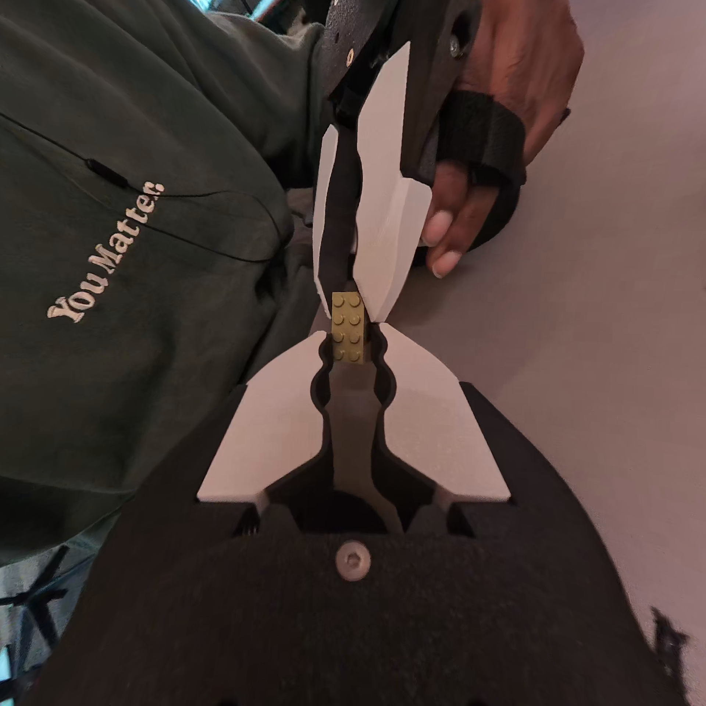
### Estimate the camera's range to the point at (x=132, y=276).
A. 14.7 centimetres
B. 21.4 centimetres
B.

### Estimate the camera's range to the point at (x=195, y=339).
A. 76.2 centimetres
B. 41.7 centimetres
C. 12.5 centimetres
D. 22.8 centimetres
D.

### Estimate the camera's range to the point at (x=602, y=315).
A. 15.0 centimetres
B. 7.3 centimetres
A.

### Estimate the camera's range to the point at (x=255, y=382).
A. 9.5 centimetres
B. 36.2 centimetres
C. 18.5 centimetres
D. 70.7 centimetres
A.

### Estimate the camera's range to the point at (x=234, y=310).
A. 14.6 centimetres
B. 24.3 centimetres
B.

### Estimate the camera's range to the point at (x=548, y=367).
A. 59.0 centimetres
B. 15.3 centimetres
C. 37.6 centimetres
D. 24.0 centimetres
B.

